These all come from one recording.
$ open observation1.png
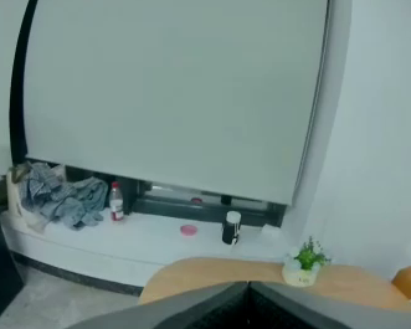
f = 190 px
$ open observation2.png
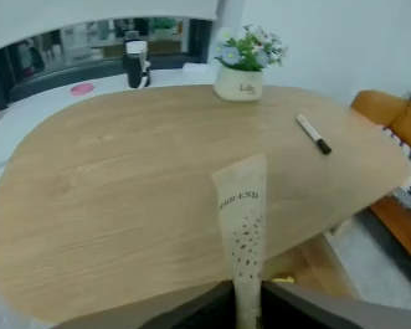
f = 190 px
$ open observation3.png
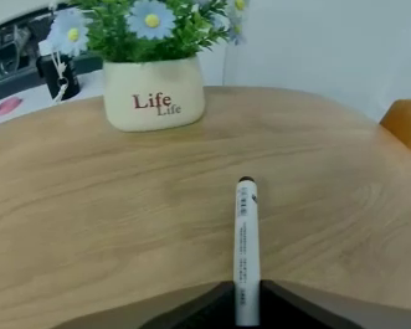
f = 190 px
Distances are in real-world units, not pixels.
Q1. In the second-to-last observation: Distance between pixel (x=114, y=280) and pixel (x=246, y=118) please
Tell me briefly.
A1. About 367 mm.

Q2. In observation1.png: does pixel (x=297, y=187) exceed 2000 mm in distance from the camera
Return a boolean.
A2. false

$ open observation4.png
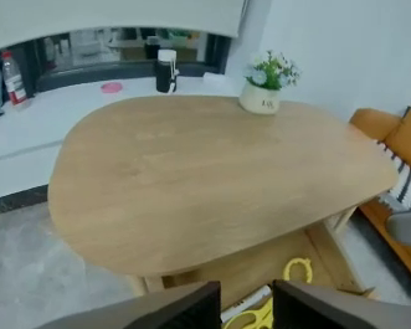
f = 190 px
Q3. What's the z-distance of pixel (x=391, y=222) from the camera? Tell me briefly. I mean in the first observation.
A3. Close to 673 mm.

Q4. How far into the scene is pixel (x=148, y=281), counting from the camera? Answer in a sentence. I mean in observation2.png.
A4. The depth is 159 mm.

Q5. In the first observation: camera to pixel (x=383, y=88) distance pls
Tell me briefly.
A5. 578 mm, roughly.

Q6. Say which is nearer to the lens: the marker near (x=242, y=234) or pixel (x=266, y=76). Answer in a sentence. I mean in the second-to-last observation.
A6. The marker near (x=242, y=234) sits closer.

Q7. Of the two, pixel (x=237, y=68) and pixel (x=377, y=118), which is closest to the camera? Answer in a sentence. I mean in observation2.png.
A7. Pixel (x=237, y=68) is the nearer one.

